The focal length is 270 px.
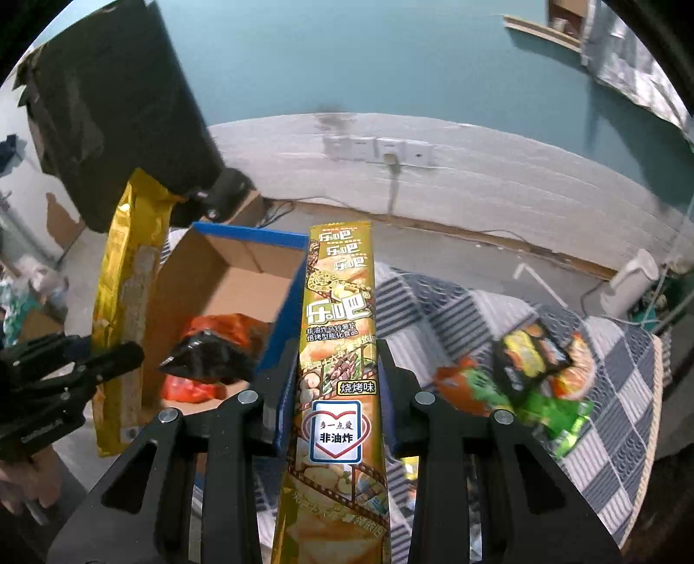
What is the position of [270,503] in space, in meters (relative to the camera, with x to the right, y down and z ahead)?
(-0.079, 0.266, 0.232)

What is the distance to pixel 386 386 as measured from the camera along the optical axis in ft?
0.283

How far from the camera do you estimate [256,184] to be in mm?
1035

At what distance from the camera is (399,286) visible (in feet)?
1.165

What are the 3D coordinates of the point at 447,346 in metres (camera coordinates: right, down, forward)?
(0.141, 0.083, 0.310)

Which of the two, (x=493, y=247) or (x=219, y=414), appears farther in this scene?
(x=493, y=247)

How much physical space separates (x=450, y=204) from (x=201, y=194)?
89.7 centimetres

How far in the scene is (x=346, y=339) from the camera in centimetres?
10.9

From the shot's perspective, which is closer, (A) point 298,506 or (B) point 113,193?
(A) point 298,506

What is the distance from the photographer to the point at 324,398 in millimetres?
94

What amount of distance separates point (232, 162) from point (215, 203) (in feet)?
0.725

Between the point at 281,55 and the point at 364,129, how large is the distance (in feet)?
1.081

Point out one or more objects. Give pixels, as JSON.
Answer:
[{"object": "checked cloth", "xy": [607, 434]}]

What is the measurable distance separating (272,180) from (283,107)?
0.340 meters

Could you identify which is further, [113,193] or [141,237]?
[113,193]

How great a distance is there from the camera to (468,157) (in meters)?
0.612

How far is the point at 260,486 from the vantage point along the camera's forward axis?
0.248 metres

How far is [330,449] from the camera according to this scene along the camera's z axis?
0.081 metres
